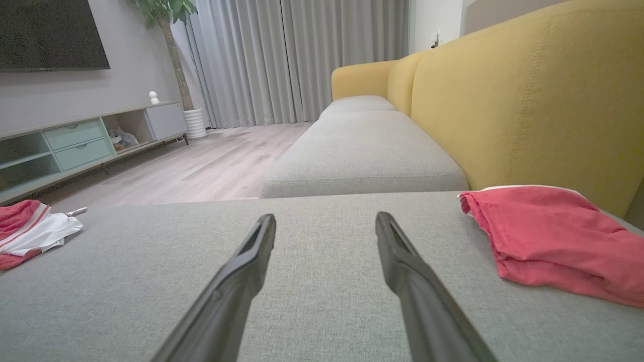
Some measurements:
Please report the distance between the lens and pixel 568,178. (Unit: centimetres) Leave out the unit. 48.9
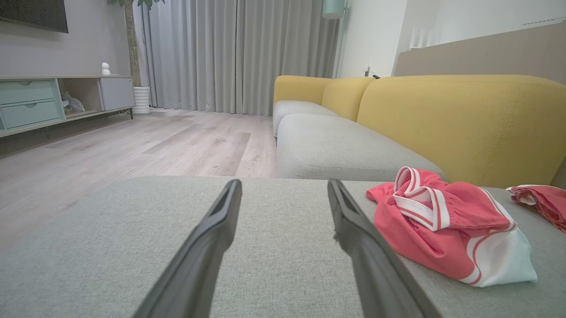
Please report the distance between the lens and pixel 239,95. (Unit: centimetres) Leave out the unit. 358.7
